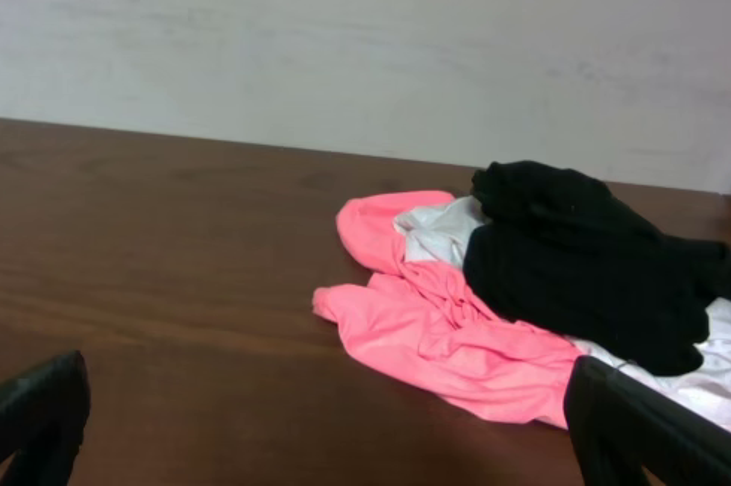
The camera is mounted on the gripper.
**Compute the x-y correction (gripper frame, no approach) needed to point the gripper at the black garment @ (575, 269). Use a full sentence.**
The gripper should go 163 mm to the right and 94 mm down.

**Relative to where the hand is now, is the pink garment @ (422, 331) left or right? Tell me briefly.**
I'd say right.

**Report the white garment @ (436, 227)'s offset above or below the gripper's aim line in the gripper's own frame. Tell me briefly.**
Move 109 mm down.

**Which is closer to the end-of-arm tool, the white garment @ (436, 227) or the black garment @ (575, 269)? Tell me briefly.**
closer: the black garment

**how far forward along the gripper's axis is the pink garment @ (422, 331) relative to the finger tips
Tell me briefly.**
192 mm from the fingertips.

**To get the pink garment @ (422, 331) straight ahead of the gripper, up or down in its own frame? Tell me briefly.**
You'd move down.

